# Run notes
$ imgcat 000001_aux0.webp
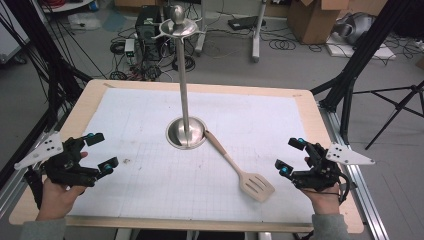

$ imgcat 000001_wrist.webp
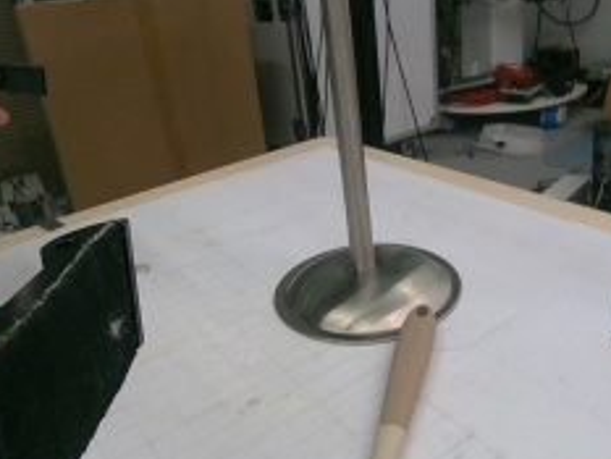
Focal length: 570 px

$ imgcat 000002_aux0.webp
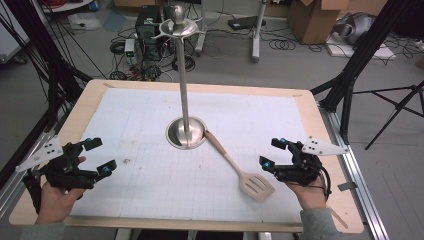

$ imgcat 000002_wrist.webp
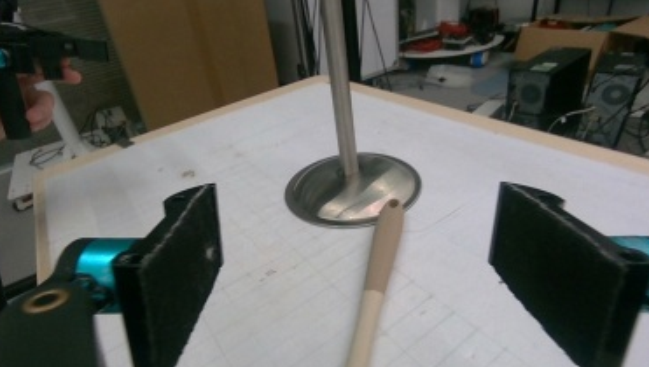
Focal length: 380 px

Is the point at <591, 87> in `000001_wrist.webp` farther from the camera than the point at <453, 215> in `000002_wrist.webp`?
yes
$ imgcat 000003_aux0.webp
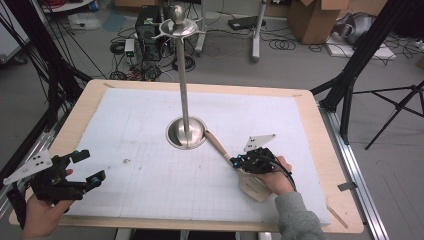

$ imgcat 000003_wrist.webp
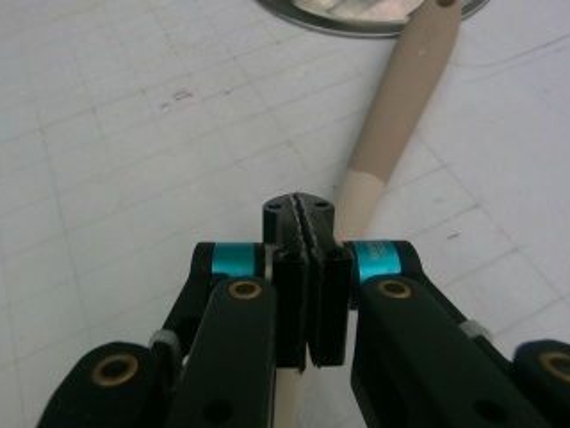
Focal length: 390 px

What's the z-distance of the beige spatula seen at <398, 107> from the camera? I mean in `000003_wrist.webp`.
0.16 m
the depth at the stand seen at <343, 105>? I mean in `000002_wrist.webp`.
0.37 m
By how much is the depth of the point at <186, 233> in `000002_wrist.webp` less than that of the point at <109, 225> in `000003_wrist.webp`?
0.06 m
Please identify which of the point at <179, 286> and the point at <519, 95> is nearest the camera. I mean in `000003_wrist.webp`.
the point at <179, 286>
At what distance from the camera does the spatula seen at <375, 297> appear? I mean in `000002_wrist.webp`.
0.27 m
